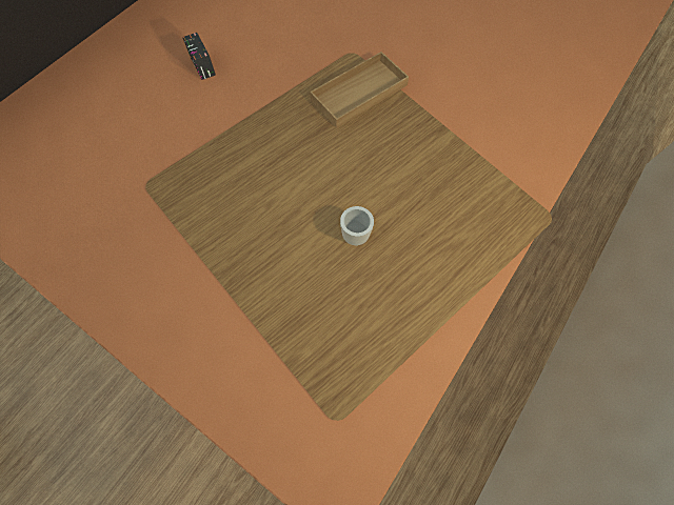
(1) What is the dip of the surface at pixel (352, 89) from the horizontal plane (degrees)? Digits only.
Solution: 0
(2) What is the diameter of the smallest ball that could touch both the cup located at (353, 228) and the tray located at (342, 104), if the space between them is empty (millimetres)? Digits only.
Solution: 168
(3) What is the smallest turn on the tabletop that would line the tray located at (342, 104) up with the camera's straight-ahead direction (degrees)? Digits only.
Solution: 52
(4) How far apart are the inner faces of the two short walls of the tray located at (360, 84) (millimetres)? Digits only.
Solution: 146
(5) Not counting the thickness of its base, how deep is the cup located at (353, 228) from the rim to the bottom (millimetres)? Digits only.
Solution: 33
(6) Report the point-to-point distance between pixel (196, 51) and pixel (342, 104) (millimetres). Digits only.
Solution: 254
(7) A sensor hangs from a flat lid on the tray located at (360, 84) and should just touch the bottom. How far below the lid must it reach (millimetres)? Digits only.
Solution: 17
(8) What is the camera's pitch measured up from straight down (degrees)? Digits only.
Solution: 23
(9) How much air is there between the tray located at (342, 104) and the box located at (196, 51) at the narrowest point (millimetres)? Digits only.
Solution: 174
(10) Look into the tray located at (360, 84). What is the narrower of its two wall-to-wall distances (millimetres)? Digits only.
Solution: 67
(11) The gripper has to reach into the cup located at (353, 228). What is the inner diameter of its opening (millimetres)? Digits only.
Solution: 36
